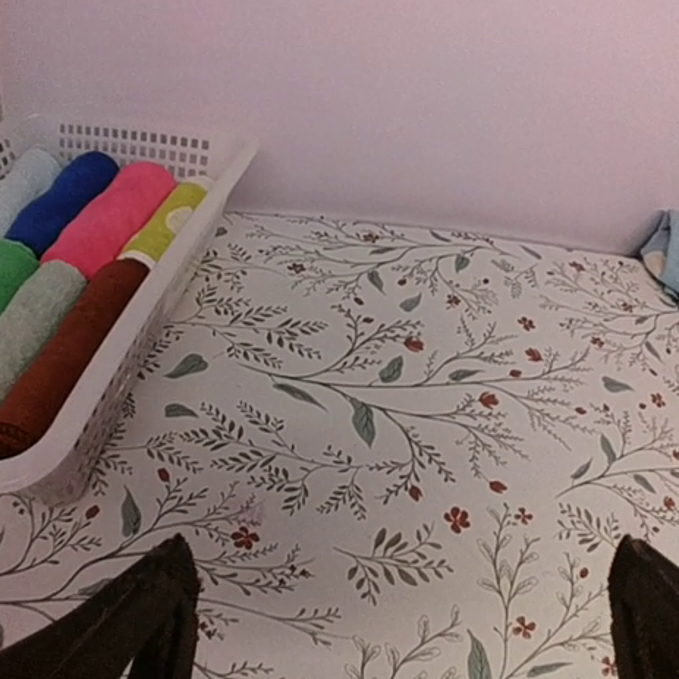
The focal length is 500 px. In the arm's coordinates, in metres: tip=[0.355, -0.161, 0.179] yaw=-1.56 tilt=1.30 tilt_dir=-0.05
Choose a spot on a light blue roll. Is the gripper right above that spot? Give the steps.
Light blue roll: pixel (35, 169)
Going straight down, the gripper lands at: (324, 677)
Error right in the image: about -0.307 m
Error up in the image: about 0.307 m
Image right, in the arm's axes = (cos(yaw), sin(yaw)) = (cos(-1.56), sin(-1.56)) = (0.011, -1.000)
Image up, in the arm's axes = (-sin(yaw), cos(yaw)) = (1.000, 0.011)
Move = error right * image right + error up * image up = -0.307 * (0.011, -1.000) + 0.307 * (1.000, 0.011) = (0.304, 0.310) m
Target = tip + move = (0.355, -0.161) + (0.304, 0.310) = (0.659, 0.149) m
Length of the move = sqrt(0.304^2 + 0.310^2) = 0.434 m
Lined up (within 0.02 m)? 0.434 >= 0.02, so no
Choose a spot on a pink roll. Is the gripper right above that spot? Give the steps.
Pink roll: pixel (118, 213)
Going straight down, the gripper lands at: (324, 677)
Error right in the image: about -0.194 m
Error up in the image: about 0.260 m
Image right, in the arm's axes = (cos(yaw), sin(yaw)) = (cos(-1.56), sin(-1.56)) = (0.011, -1.000)
Image up, in the arm's axes = (-sin(yaw), cos(yaw)) = (1.000, 0.011)
Move = error right * image right + error up * image up = -0.194 * (0.011, -1.000) + 0.260 * (1.000, 0.011) = (0.258, 0.197) m
Target = tip + move = (0.355, -0.161) + (0.258, 0.197) = (0.613, 0.036) m
Length of the move = sqrt(0.258^2 + 0.197^2) = 0.325 m
Lined up (within 0.02 m)? 0.325 >= 0.02, so no
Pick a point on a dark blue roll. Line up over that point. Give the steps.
Dark blue roll: pixel (91, 172)
Going straight down, the gripper lands at: (324, 677)
Error right in the image: about -0.251 m
Error up in the image: about 0.315 m
Image right, in the arm's axes = (cos(yaw), sin(yaw)) = (cos(-1.56), sin(-1.56)) = (0.011, -1.000)
Image up, in the arm's axes = (-sin(yaw), cos(yaw)) = (1.000, 0.011)
Move = error right * image right + error up * image up = -0.251 * (0.011, -1.000) + 0.315 * (1.000, 0.011) = (0.312, 0.254) m
Target = tip + move = (0.355, -0.161) + (0.312, 0.254) = (0.667, 0.093) m
Length of the move = sqrt(0.312^2 + 0.254^2) = 0.402 m
Lined up before moving (within 0.02 m)? 0.402 >= 0.02, so no
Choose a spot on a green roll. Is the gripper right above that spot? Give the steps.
Green roll: pixel (3, 264)
Going straight down, the gripper lands at: (324, 677)
Error right in the image: about -0.250 m
Error up in the image: about 0.182 m
Image right, in the arm's axes = (cos(yaw), sin(yaw)) = (cos(-1.56), sin(-1.56)) = (0.011, -1.000)
Image up, in the arm's axes = (-sin(yaw), cos(yaw)) = (1.000, 0.011)
Move = error right * image right + error up * image up = -0.250 * (0.011, -1.000) + 0.182 * (1.000, 0.011) = (0.179, 0.252) m
Target = tip + move = (0.355, -0.161) + (0.179, 0.252) = (0.534, 0.091) m
Length of the move = sqrt(0.179^2 + 0.252^2) = 0.309 m
Lined up (within 0.02 m)? 0.309 >= 0.02, so no
